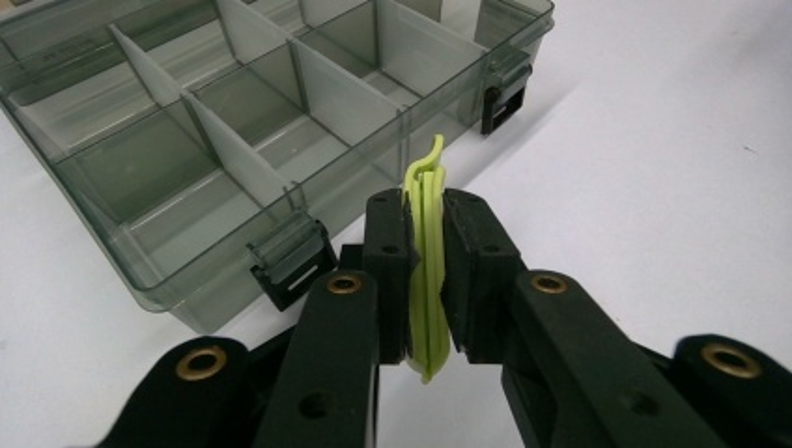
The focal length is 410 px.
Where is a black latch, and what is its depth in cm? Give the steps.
Pixel: (296, 256)
Opposite edges: (258, 283), (327, 234)
Size in the image = √((327 - 258)² + (283 - 234)²) = 85 px
Real size ≈ 2.6 cm
Depth = focal length · real size / size in the image = 410 · 2.6 / 85 = 12.5 cm
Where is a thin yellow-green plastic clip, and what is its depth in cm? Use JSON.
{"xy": [424, 178], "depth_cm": 9.7}
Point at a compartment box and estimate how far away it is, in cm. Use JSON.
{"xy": [262, 129], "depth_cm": 18.2}
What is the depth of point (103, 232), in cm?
11.8
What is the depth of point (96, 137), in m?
0.19
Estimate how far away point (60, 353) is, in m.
0.14
